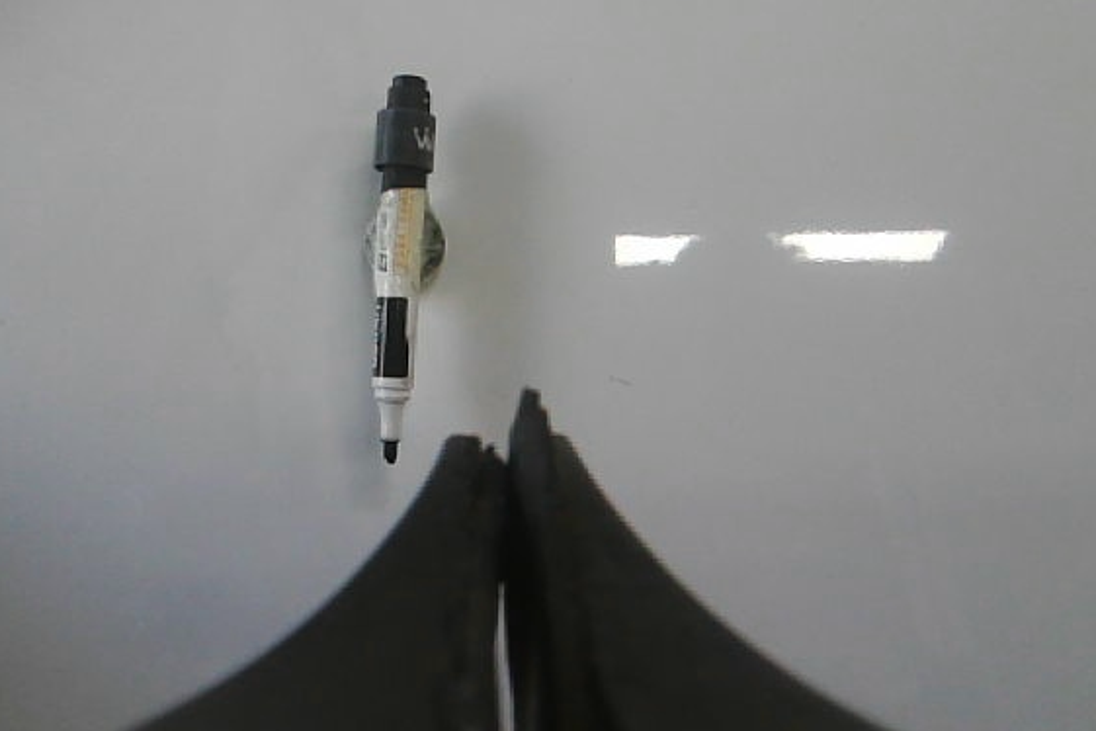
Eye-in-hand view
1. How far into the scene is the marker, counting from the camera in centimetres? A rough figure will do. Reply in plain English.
Seen from the camera, the marker lies at a depth of 34 cm.
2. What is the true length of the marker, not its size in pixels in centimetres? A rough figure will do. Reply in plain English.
The actual length of the marker is close to 13 cm.
